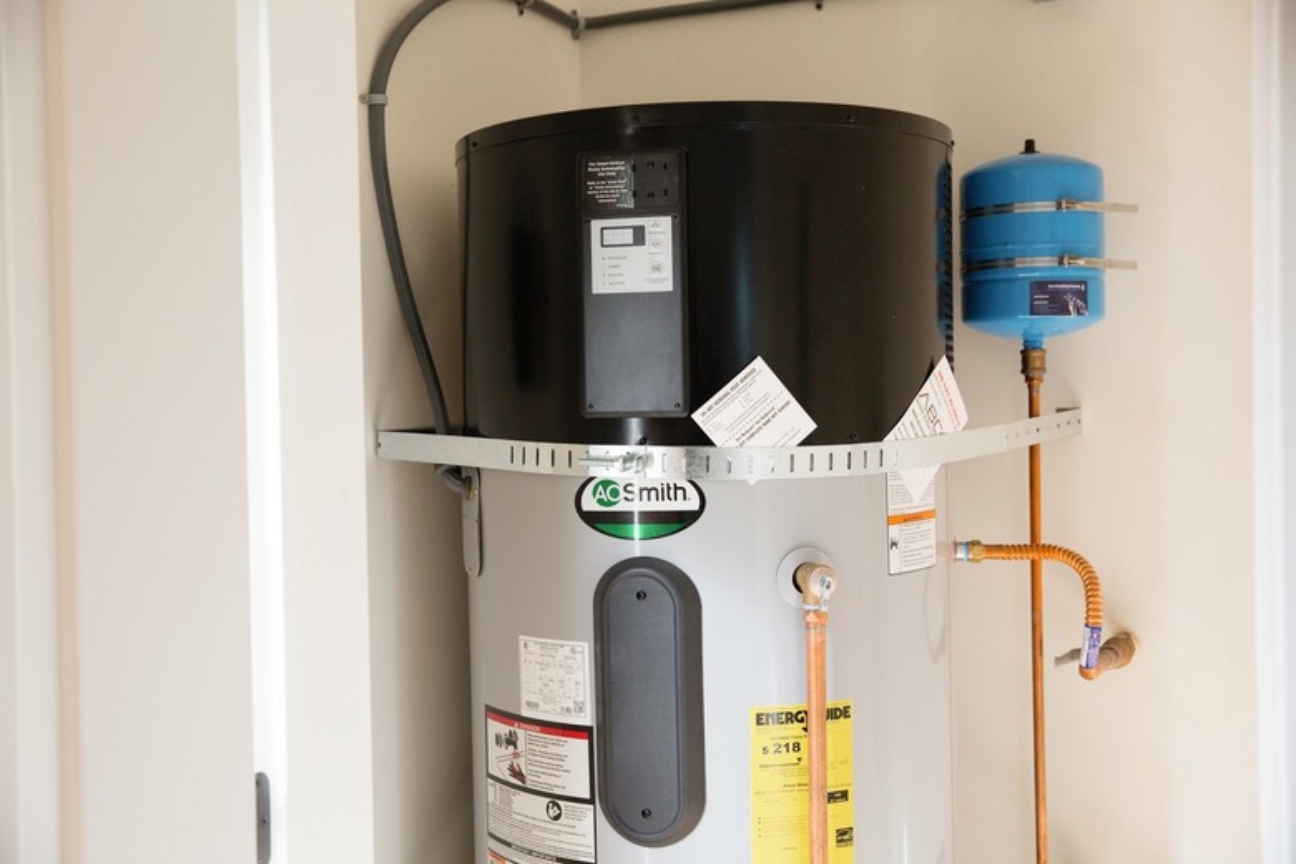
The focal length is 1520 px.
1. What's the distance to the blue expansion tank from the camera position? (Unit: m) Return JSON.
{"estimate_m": 2.08}
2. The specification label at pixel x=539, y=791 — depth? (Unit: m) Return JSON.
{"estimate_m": 1.93}
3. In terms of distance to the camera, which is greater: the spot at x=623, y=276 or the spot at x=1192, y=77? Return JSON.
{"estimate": "spot at x=1192, y=77"}
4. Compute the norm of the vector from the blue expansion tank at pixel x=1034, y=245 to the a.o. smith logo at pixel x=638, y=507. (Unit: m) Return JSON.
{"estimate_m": 0.68}
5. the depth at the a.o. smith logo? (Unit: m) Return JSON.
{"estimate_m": 1.86}
